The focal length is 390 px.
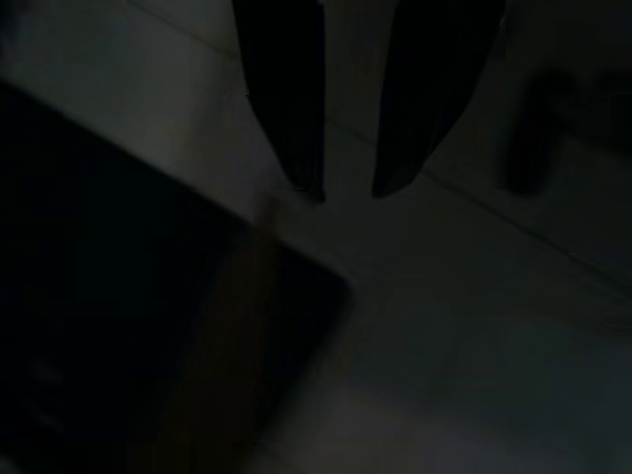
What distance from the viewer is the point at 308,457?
0.79 meters

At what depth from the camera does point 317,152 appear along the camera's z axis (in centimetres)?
7.9

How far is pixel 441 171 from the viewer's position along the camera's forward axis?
65.6 cm

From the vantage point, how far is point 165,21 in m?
0.68

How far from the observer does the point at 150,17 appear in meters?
0.68
